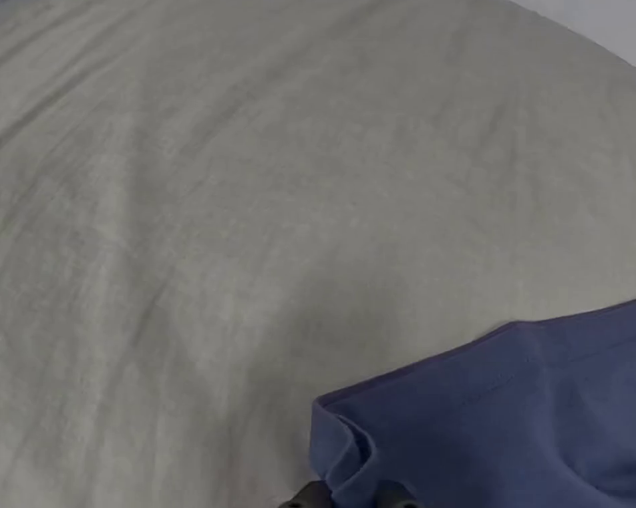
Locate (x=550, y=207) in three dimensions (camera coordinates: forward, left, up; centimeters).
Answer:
(20.5, -14.2, 3.4)

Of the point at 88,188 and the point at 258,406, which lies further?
the point at 88,188

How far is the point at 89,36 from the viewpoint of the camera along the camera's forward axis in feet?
0.996

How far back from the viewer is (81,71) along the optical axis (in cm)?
25.7

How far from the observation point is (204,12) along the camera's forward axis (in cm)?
33.4

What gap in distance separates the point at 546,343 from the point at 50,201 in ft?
0.836

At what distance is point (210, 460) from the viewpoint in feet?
0.356

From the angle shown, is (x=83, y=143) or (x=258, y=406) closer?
(x=258, y=406)

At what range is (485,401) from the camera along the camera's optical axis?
12.4cm

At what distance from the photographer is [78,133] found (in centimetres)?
20.7

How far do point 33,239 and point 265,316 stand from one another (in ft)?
0.420

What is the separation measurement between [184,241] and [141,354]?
0.054 metres

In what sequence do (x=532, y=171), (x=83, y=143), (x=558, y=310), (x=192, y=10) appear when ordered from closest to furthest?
(x=558, y=310) → (x=83, y=143) → (x=532, y=171) → (x=192, y=10)

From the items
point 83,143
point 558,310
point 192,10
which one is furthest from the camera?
point 192,10

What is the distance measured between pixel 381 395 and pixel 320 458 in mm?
31

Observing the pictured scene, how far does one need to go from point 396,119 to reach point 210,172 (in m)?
0.122

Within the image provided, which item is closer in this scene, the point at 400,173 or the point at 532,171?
the point at 400,173

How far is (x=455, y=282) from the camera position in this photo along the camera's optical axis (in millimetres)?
163

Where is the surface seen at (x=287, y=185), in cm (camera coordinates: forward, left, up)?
(18.9, 1.5, 3.5)

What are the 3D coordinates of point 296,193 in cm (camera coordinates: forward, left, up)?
(18.6, 1.0, 3.0)

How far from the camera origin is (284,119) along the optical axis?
0.731ft

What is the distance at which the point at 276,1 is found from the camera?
36.8 cm
